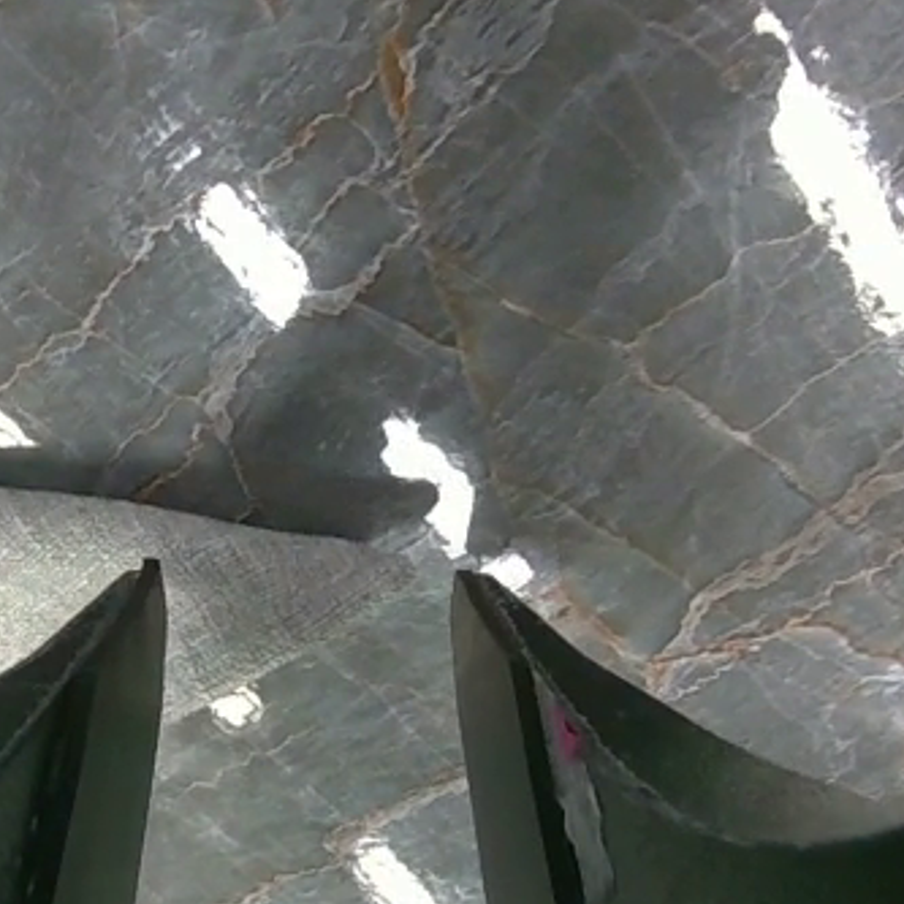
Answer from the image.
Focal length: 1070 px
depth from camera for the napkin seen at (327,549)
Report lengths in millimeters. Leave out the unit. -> 165
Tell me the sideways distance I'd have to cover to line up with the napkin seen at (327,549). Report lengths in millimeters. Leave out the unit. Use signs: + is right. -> +3
